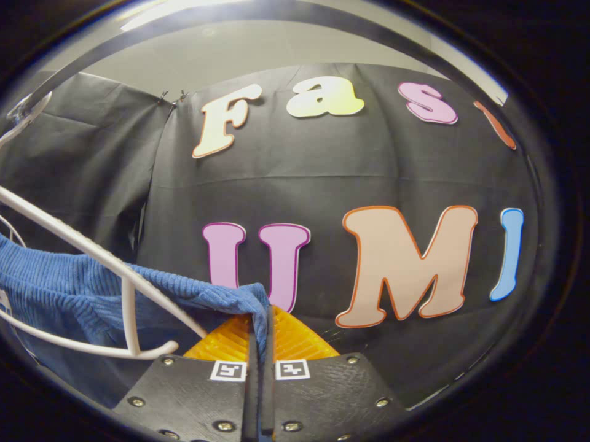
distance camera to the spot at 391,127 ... 43.3 cm
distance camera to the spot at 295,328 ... 10.0 cm
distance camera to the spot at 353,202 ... 42.8 cm
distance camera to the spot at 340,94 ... 48.3 cm
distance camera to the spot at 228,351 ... 7.3 cm
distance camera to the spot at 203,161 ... 57.9 cm
